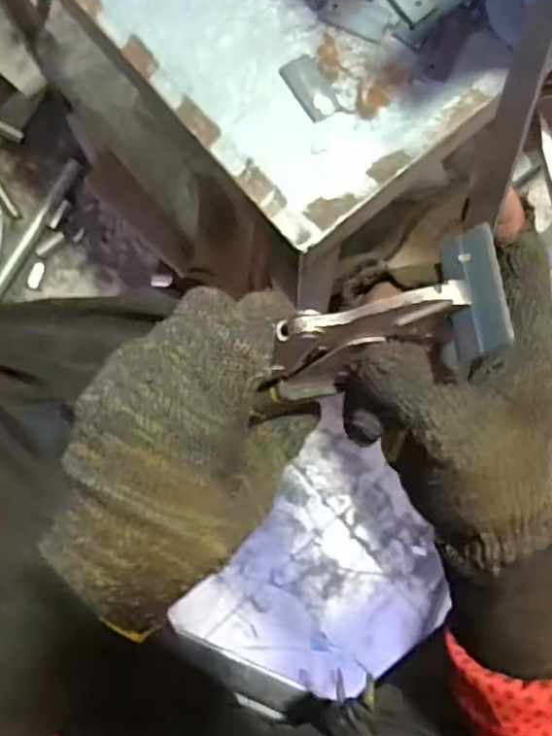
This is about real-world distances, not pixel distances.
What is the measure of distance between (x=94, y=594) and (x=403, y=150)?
0.332 meters

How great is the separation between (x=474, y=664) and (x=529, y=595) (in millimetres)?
52

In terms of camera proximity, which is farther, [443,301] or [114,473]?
[114,473]

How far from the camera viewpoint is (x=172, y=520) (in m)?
0.277

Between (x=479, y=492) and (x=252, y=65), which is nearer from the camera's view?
(x=479, y=492)

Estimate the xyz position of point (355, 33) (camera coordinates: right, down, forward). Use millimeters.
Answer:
(57, -242, 456)

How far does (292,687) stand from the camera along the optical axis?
1.703 feet

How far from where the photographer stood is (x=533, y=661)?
0.307 meters

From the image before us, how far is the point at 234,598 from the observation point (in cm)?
88.8

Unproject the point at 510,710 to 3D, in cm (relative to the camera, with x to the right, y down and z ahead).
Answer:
(10.5, 15.3, 30.4)

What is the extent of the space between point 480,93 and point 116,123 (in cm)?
58.5

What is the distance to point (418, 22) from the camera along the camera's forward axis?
445 millimetres

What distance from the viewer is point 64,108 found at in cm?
99.2

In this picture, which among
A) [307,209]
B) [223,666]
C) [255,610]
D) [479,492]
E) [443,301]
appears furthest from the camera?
[255,610]

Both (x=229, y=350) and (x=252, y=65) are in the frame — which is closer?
(x=229, y=350)

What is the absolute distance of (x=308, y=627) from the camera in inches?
34.13

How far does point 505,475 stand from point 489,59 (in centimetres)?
31.9

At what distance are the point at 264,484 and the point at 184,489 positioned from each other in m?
0.049

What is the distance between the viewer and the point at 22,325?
1.702 ft

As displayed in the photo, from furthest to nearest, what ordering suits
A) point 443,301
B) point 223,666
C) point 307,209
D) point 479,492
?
point 223,666, point 307,209, point 479,492, point 443,301

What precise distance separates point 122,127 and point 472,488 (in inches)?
30.18

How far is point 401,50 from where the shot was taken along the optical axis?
44.9cm

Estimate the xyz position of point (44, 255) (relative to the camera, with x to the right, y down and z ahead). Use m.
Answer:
(-0.342, -0.166, 0.968)
